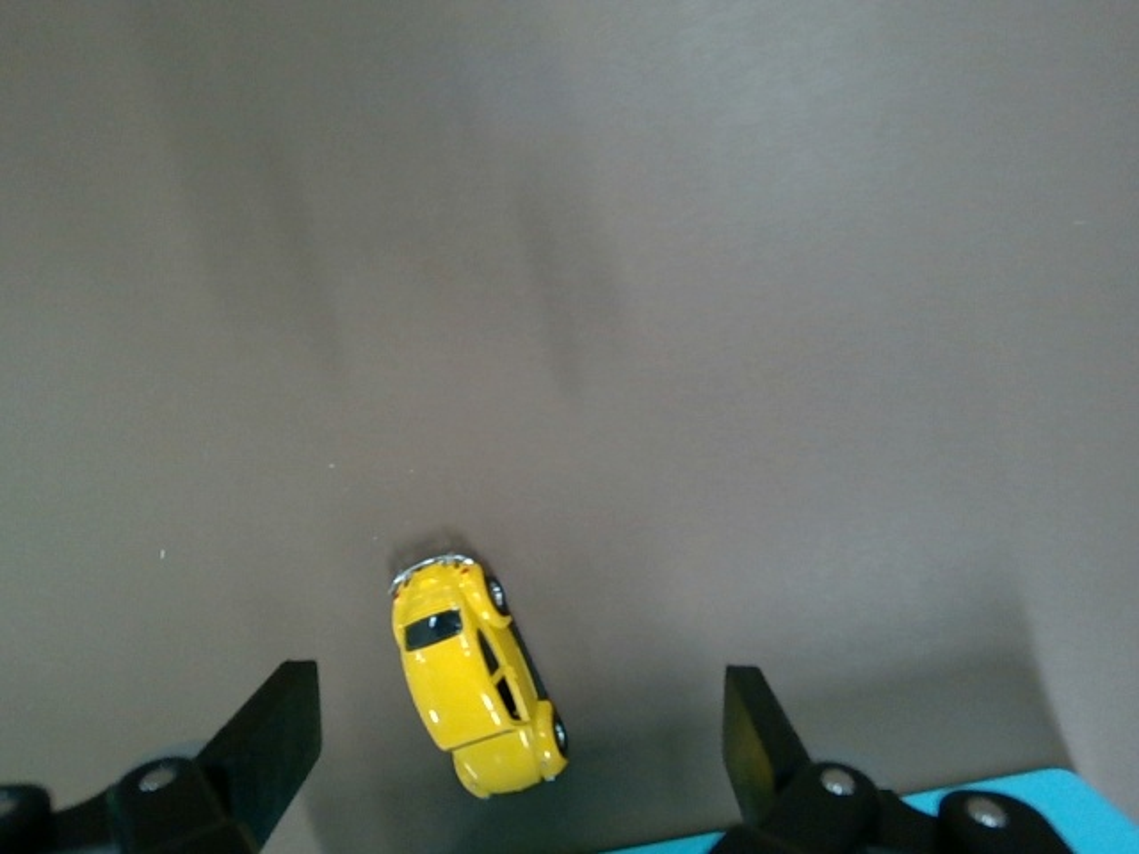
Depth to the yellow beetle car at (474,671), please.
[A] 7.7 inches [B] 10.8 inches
B
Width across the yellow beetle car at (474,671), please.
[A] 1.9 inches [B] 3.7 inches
A
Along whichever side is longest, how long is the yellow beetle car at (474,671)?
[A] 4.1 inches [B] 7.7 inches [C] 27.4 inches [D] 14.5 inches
A
